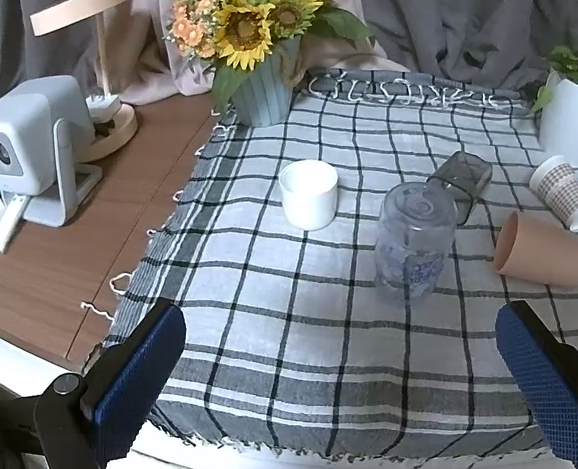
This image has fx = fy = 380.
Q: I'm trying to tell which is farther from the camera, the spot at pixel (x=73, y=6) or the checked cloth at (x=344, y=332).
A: The spot at pixel (x=73, y=6).
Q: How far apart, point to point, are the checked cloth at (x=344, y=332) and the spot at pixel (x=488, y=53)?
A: 57.0 centimeters.
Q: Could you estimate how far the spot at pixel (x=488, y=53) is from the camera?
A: 57.3 centimeters.
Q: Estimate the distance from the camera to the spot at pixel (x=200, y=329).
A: 37.9 centimeters.
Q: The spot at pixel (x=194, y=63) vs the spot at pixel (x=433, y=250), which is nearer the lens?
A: The spot at pixel (x=433, y=250).
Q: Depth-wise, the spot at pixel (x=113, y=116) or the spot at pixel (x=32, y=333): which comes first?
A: The spot at pixel (x=32, y=333).
